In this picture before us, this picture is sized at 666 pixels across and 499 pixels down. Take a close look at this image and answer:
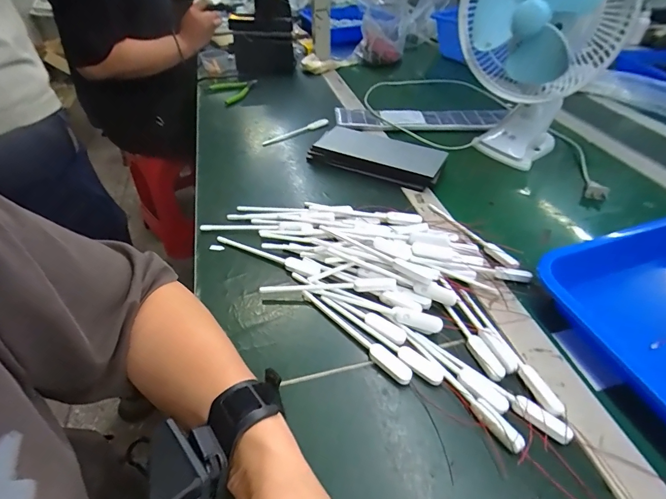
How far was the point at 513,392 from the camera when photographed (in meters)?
0.321

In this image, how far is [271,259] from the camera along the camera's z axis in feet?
1.458

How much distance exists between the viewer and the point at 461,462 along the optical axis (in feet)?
0.942

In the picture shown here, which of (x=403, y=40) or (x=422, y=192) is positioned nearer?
(x=422, y=192)

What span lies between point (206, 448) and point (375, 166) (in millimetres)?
441

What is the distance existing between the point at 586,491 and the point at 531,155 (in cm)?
50.6

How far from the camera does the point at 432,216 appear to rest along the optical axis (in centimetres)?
49.8

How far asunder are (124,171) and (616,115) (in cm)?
197.2

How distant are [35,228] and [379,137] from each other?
0.511 meters

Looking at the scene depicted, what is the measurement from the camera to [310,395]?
31.9 centimetres

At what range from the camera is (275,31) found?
2.812 ft

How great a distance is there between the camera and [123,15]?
88.5 centimetres

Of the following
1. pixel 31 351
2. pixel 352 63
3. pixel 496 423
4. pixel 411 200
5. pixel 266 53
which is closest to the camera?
pixel 31 351

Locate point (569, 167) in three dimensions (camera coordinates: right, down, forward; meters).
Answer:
(0.392, -0.136, 0.614)

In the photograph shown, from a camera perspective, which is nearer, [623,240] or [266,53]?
[623,240]

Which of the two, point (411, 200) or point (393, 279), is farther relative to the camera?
point (411, 200)

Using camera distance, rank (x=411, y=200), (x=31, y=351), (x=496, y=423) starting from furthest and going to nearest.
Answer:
(x=411, y=200), (x=496, y=423), (x=31, y=351)

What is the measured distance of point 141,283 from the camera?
1.003 ft

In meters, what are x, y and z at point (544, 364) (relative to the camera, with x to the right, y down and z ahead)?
(0.199, 0.109, 0.349)

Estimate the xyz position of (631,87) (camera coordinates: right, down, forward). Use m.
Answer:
(0.653, -0.355, 0.810)

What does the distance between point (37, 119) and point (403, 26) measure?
2.568 ft

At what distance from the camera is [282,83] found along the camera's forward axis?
2.917 feet

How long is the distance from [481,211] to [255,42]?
66.7cm
